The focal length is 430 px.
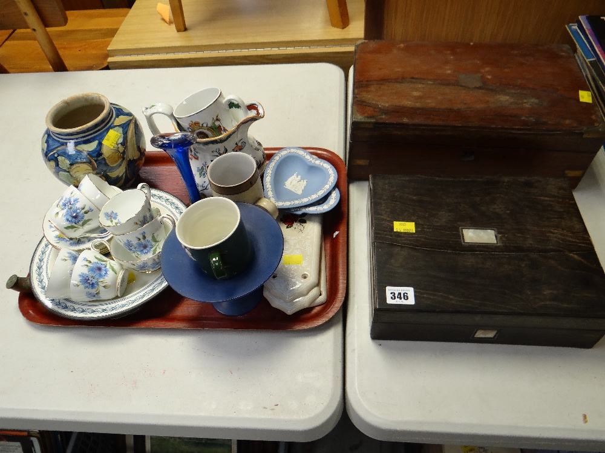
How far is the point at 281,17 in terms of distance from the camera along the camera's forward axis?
4.90 feet

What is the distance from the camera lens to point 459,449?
0.93m

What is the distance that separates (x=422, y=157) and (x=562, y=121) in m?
0.25

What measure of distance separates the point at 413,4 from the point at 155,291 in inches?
38.6

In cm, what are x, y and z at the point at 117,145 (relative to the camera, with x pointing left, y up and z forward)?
(36, 16, 82)

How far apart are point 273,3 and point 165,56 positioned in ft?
1.45

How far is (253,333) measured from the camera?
2.38 ft

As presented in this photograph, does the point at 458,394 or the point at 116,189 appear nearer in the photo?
the point at 458,394

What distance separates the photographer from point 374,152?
87 cm

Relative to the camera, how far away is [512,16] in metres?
1.13

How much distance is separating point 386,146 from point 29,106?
1036 mm

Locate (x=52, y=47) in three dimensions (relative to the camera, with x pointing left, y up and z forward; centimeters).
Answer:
(77, 55, 132)

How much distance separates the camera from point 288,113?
43.4 inches

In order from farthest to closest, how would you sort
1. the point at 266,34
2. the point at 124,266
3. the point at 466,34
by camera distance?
the point at 266,34, the point at 466,34, the point at 124,266

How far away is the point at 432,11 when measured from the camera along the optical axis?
3.77 ft

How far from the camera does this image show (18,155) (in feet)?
3.56

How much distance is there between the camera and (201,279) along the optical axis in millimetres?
662

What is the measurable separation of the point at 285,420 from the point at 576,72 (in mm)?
883

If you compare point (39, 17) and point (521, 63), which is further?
point (39, 17)

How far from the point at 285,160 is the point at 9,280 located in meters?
0.55

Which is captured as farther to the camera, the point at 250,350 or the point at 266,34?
the point at 266,34

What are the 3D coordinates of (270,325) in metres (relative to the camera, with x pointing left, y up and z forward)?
(0.05, -0.17, 0.72)

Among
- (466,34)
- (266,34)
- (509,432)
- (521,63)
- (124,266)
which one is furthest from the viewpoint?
(266,34)
